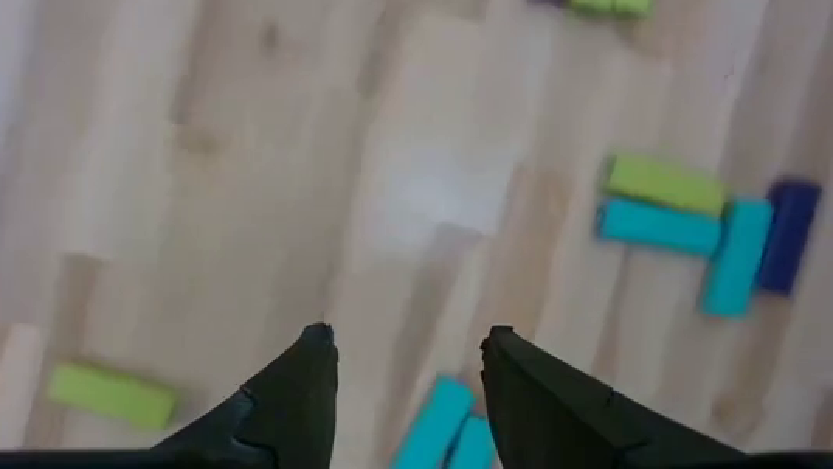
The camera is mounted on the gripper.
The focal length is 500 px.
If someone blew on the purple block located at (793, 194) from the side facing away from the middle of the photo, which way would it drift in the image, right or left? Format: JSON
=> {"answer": "left"}
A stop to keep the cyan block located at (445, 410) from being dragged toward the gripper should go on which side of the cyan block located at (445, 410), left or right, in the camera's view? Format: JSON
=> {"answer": "left"}
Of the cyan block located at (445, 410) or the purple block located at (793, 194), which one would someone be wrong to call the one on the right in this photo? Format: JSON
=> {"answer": "the cyan block"}
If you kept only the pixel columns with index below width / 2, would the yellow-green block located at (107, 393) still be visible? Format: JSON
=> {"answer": "yes"}
